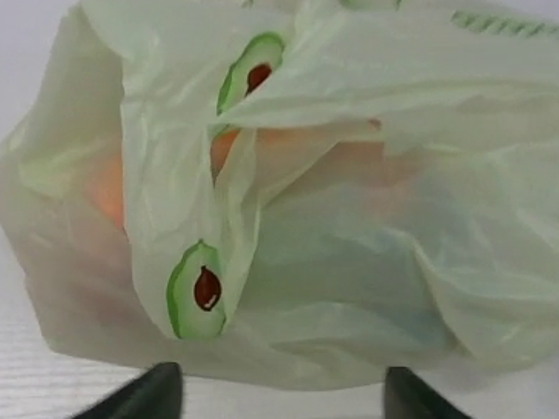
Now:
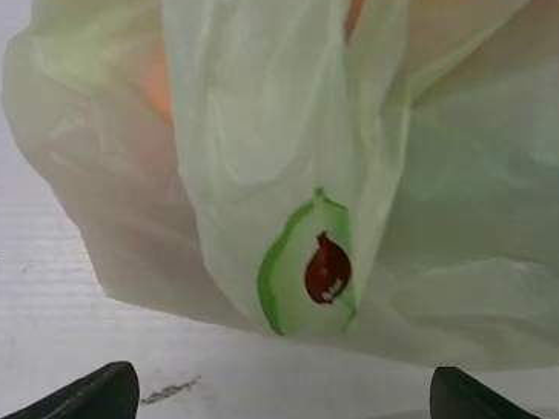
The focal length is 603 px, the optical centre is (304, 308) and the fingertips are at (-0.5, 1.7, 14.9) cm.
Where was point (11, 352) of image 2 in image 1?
out of view
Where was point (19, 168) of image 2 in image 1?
out of view
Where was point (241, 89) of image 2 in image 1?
[158, 183]
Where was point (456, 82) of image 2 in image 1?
[289, 195]
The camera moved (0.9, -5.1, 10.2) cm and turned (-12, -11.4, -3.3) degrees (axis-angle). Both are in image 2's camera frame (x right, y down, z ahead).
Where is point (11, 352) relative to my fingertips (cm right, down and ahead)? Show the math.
Match in image 1: out of view, so can't triangulate
Depth by eye: about 25.8 cm
Right of the camera: about -12.7 cm
Down from the camera: about 1.9 cm
From the fingertips = (right, down, depth) - fingertips = (-12.7, 1.9, 25.8) - (-0.5, 1.7, 14.9) = (-12.2, 0.2, 10.9) cm
Would closing now pinch that exact spot? no
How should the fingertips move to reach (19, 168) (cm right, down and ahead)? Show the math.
Match in image 1: out of view, so can't triangulate
Depth by eye: about 25.9 cm
Right of the camera: about -12.4 cm
Down from the camera: about -6.1 cm
From the fingertips = (right, down, depth) - fingertips = (-12.4, -6.1, 25.9) - (-0.5, 1.7, 14.9) = (-11.9, -7.8, 11.0) cm
Would closing now pinch that exact spot? no
